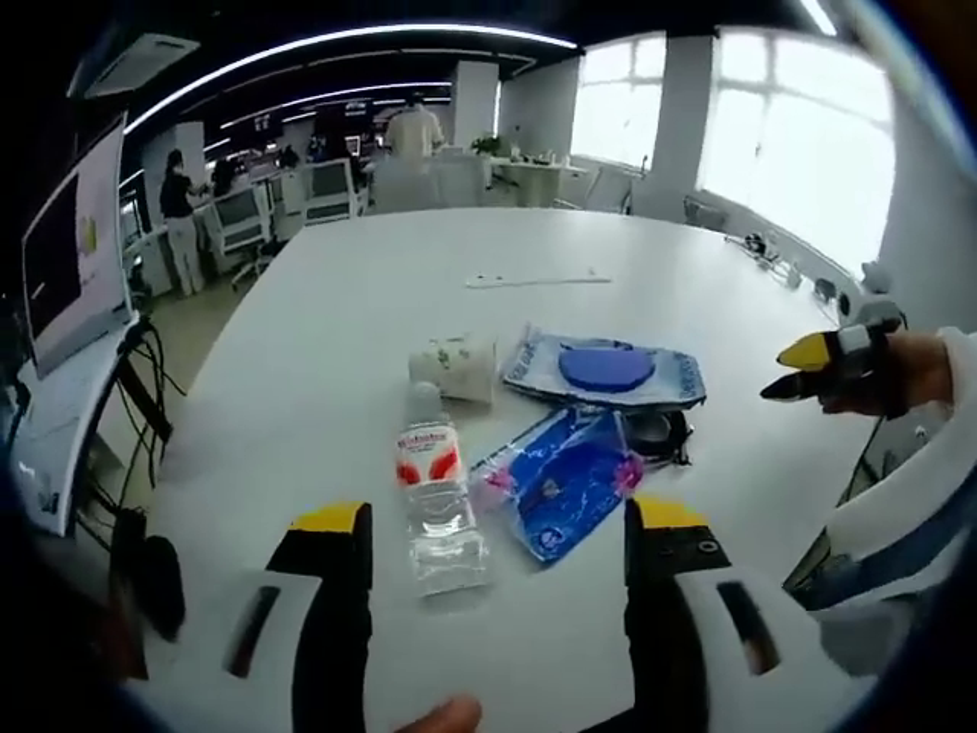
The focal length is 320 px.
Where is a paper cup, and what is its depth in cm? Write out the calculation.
Pixel: (452, 367)
Edges: (409, 360), (496, 372)
Size in the image = √((496 - 409)² + (372 - 360)²) = 88 px
True size ≈ 8.6 cm
Distance = focal length · true size / size in the image = 320 · 8.6 / 88 = 31.3 cm
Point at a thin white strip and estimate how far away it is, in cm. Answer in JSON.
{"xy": [535, 280], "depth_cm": 56.7}
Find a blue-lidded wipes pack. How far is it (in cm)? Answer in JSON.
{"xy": [606, 370], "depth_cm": 33.2}
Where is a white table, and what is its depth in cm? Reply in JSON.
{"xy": [336, 306], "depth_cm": 46.6}
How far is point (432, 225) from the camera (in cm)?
82.2
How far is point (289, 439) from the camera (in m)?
0.270
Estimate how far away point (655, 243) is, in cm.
87.4
